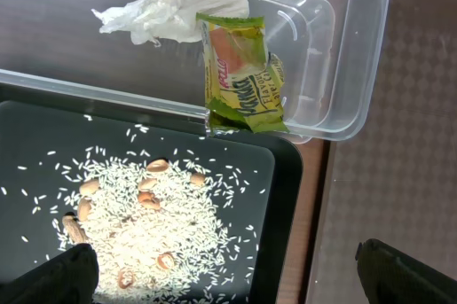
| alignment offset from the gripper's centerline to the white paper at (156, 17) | left by 0.05 m, up by 0.07 m |
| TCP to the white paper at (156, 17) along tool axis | 0.16 m |
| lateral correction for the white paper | left by 0.05 m |
